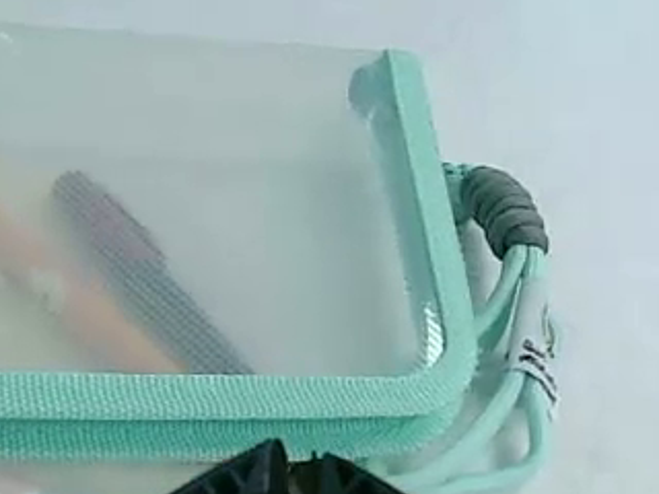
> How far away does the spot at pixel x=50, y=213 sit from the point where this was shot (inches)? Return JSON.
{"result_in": 10.1}
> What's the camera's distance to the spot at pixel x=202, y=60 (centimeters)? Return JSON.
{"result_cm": 31.6}
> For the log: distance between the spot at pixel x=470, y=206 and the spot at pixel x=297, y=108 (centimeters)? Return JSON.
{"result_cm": 7.3}
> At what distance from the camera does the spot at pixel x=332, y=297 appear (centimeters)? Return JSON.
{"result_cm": 25.4}
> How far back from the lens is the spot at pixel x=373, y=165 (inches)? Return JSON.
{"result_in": 11.6}
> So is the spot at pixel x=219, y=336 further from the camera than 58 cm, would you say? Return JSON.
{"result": false}
